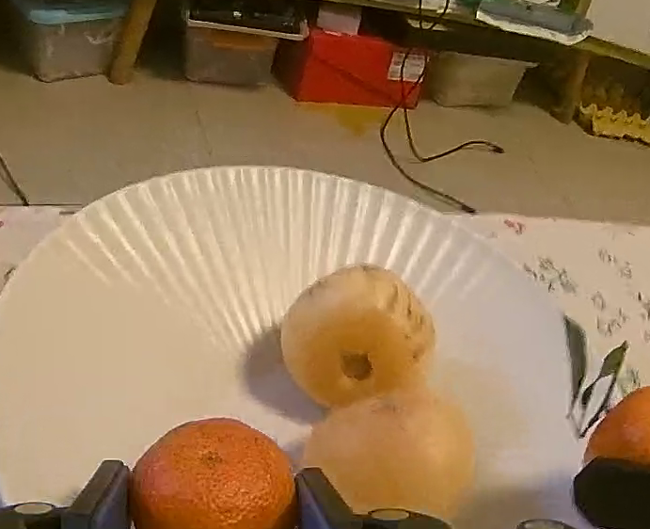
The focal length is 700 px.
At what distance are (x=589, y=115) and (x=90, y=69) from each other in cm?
96.8

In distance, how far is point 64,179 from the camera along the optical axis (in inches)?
32.32

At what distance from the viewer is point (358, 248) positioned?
0.902 feet

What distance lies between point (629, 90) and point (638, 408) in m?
1.435

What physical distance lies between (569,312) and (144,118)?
780 millimetres

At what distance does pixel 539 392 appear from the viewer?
9.60 inches

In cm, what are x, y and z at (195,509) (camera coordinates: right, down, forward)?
(-2.5, 4.8, 13.0)

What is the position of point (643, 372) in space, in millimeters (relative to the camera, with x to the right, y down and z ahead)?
(153, 47, 306)

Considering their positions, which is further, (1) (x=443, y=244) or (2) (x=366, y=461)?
(1) (x=443, y=244)

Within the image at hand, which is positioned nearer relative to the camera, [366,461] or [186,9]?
[366,461]

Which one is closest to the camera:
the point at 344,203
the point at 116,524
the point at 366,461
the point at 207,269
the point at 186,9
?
the point at 116,524

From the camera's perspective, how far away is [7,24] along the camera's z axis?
3.211ft

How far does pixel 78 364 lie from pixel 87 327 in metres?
0.015

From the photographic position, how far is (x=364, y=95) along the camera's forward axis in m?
1.146

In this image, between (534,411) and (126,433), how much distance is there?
0.462 feet

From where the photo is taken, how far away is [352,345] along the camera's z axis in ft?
0.714

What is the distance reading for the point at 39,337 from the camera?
190mm

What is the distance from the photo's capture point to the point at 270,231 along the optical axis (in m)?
0.266

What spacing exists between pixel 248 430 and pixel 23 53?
40.66 inches

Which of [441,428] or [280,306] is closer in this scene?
[441,428]

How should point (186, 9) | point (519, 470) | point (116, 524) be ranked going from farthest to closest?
point (186, 9) → point (519, 470) → point (116, 524)

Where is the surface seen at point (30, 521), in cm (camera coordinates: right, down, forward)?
(-4.5, 4.0, 9.6)

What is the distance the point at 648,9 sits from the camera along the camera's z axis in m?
1.168
